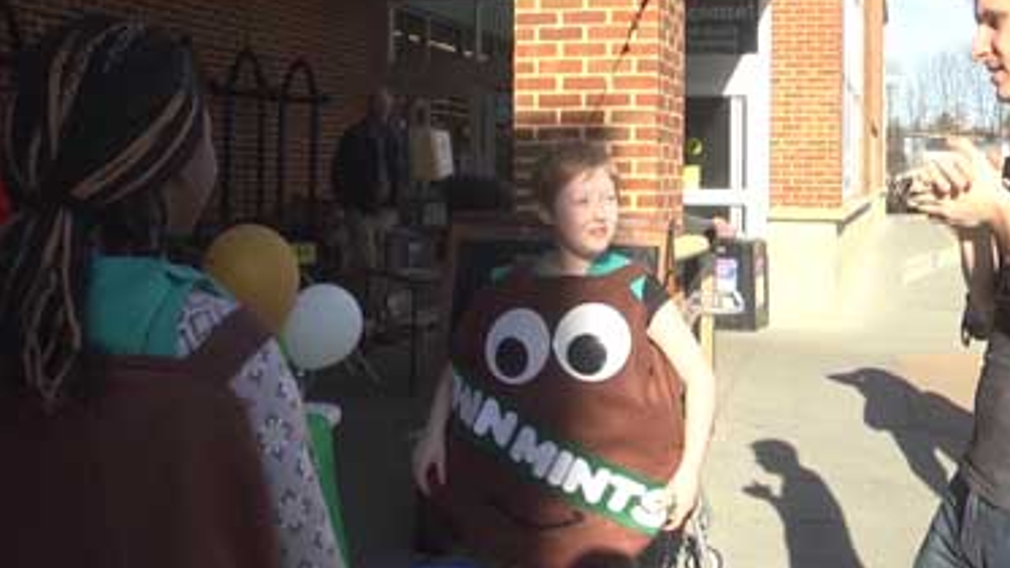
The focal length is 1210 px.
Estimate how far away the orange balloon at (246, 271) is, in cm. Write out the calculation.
Opposite edges: (214, 238), (292, 307)
Actual size ≈ 23.8 cm
Size in the image = √((292 − 214)² + (307 − 238)²) = 104 px
Depth = focal length × actual size ÷ size in the image = 1210 × 23.8 ÷ 104 = 276.9 cm
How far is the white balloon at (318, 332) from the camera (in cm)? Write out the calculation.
Opposite edges: (321, 283), (321, 370)
Actual size ≈ 23.0 cm
Size in the image = 370 − 283 = 87 px
Depth = focal length × actual size ÷ size in the image = 1210 × 23.0 ÷ 87 = 319.9 cm
